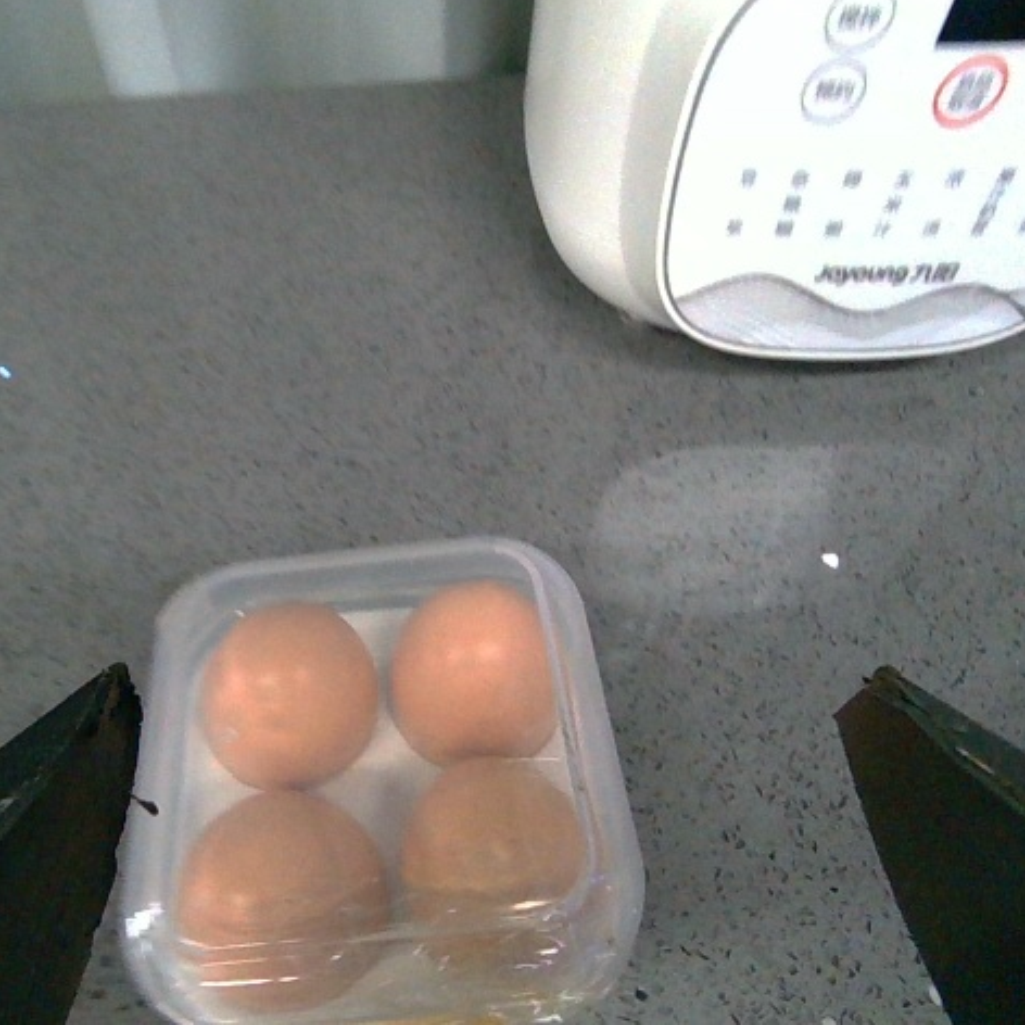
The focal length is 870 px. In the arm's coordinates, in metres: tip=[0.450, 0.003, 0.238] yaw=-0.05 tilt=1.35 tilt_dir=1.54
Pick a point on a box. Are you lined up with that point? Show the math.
Box: at (381, 776)
Where the gripper would land, going straight down: (488, 975)
Offset right in the picture: about -0.020 m
Offset up in the picture: about 0.037 m
Picture right, in the arm's axes = (cos(yaw), sin(yaw)) = (cos(-0.05), sin(-0.05)) = (0.999, -0.050)
Picture up, in the arm's axes = (-sin(yaw), cos(yaw)) = (0.050, 0.999)
Move = offset right * picture right + offset up * picture up = -0.020 * (0.999, -0.050) + 0.037 * (0.050, 0.999) = (-0.018, 0.038) m
New position = tip + move = (0.450, 0.003) + (-0.018, 0.038) = (0.432, 0.041) m
Distance to move = sqrt((-0.018)^2 + 0.038^2) = 0.042 m
Lined up (within 0.02 m)? 0.042 >= 0.02, so no
